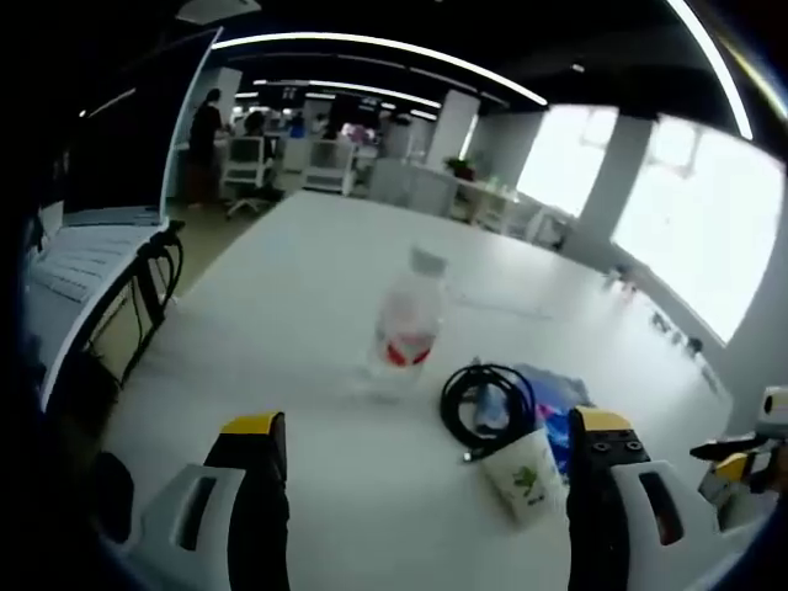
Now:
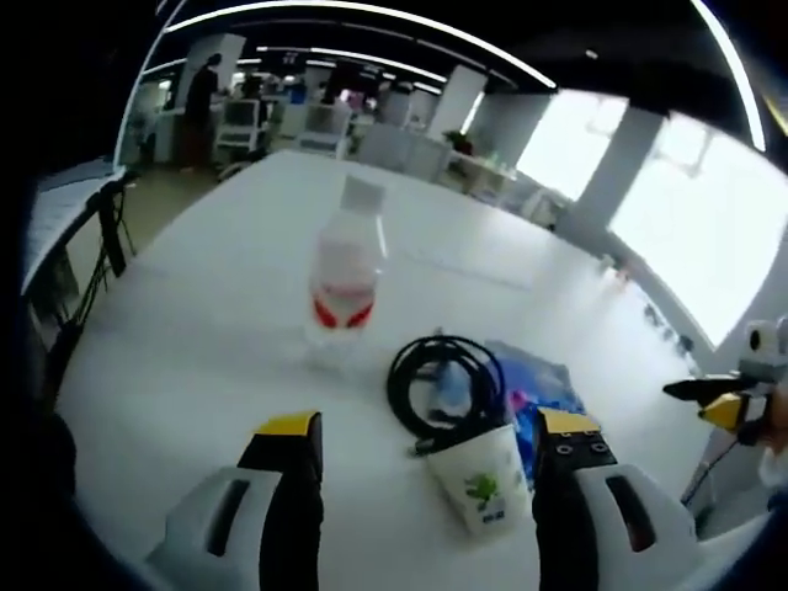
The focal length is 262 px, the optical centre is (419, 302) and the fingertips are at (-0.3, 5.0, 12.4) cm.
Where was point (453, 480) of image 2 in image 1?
[502, 477]
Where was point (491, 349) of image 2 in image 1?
[520, 371]
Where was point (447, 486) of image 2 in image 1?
[497, 482]
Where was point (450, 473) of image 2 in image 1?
[499, 472]
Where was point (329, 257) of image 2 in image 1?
[399, 310]
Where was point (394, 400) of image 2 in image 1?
[447, 419]
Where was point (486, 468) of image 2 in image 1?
[529, 462]
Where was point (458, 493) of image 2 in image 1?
[507, 485]
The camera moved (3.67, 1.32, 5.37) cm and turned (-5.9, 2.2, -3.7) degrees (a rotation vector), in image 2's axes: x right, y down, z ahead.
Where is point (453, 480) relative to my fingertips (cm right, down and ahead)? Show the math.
Match in image 1: (502, 477)
Lens distortion: too large to triangulate
Depth by eye ≈ 15.7 cm
Right of the camera ≈ 2.4 cm
Down from the camera ≈ 12.9 cm
Offset = (right, down, depth) - fingertips = (2.4, 12.9, 15.7) - (-0.3, 5.0, 12.4) = (2.7, 7.9, 3.3) cm
Would the fingertips close on that exact spot? no
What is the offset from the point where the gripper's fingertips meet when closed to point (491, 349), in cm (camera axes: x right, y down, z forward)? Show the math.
Match in image 1: (520, 371)
Lens distortion: too large to triangulate
Depth by eye ≈ 32.5 cm
Right of the camera ≈ 9.2 cm
Down from the camera ≈ 5.9 cm
Offset = (right, down, depth) - fingertips = (9.2, 5.9, 32.5) - (-0.3, 5.0, 12.4) = (9.5, 0.9, 20.1) cm
Would the fingertips close on that exact spot? no
